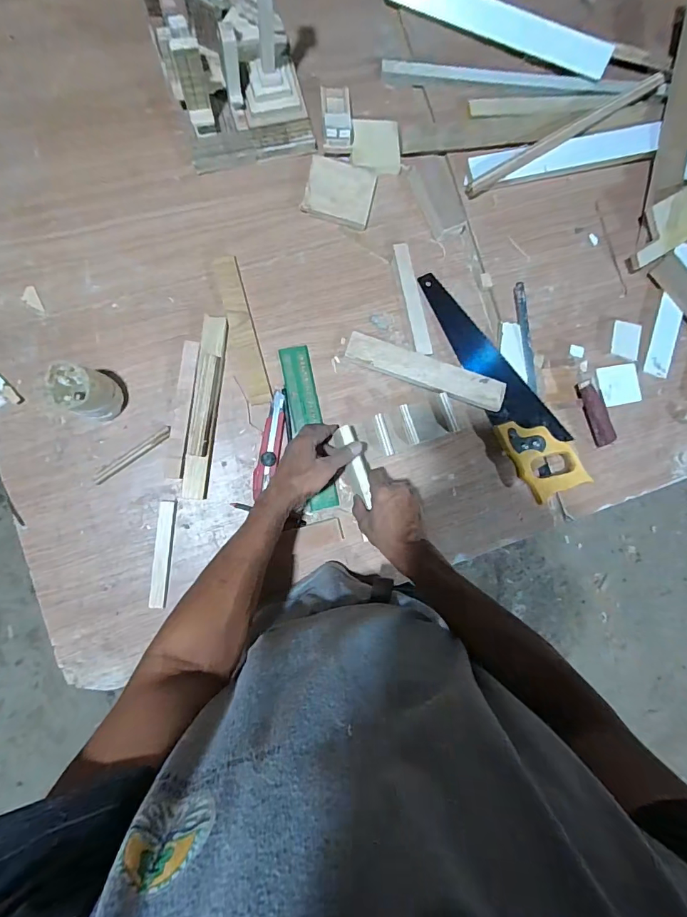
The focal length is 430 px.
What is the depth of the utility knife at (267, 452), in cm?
64.3
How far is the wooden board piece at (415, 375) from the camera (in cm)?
66.2
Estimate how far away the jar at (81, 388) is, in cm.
57.4
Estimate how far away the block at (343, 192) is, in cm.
67.4
